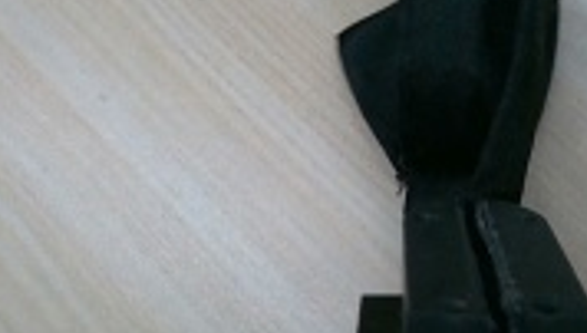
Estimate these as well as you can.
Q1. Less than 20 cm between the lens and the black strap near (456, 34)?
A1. Yes.

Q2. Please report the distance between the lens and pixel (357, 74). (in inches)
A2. 6.2 in.

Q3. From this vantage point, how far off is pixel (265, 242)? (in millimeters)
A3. 163 mm.

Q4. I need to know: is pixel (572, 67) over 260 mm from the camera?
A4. No.

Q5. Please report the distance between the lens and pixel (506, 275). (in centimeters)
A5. 8.3 cm.

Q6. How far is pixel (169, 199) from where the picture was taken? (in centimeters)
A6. 17.2 cm.

